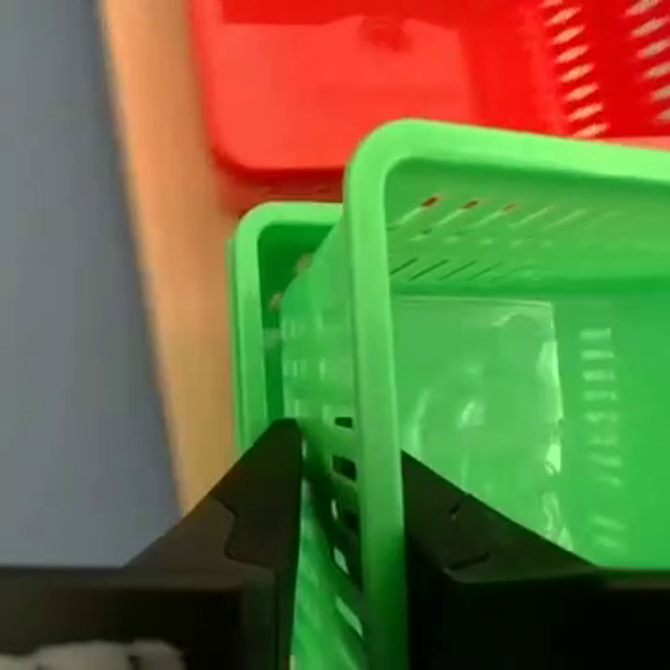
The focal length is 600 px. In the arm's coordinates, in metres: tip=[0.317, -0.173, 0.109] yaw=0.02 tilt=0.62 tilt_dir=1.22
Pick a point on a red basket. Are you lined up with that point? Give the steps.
Red basket: pixel (622, 71)
Where the gripper would land if it went straight down: (311, 440)
Gap right in the image ≈ 0.121 m
Gap up in the image ≈ 0.122 m
Image right, in the arm's axes = (cos(yaw), sin(yaw)) = (cos(0.02), sin(0.02)) = (1.000, 0.020)
Image up, in the arm's axes = (-sin(yaw), cos(yaw)) = (-0.020, 1.000)
Move = gap right × image right + gap up × image up = 0.121 × (1.000, 0.020) + 0.122 × (-0.020, 1.000) = (0.119, 0.124) m
Target = tip + move = (0.317, -0.173) + (0.119, 0.124) = (0.436, -0.049) m
Length of the move = √(0.119² + 0.124²) = 0.172 m
Lined up (within 0.02 m)? 0.172 ≥ 0.02, so no
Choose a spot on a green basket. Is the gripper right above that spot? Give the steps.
Green basket: pixel (557, 324)
Where the gripper would land if it went straight down: (311, 440)
Gap right in the image ≈ 0.083 m
Gap up in the image ≈ 0.034 m
Image right, in the arm's axes = (cos(yaw), sin(yaw)) = (cos(0.02), sin(0.02)) = (1.000, 0.020)
Image up, in the arm's axes = (-sin(yaw), cos(yaw)) = (-0.020, 1.000)
Move = gap right × image right + gap up × image up = 0.083 × (1.000, 0.020) + 0.034 × (-0.020, 1.000) = (0.082, 0.036) m
Target = tip + move = (0.317, -0.173) + (0.082, 0.036) = (0.399, -0.137) m
Length of the move = √(0.082² + 0.036²) = 0.090 m
Lined up (within 0.02 m)? 0.090 ≥ 0.02, so no
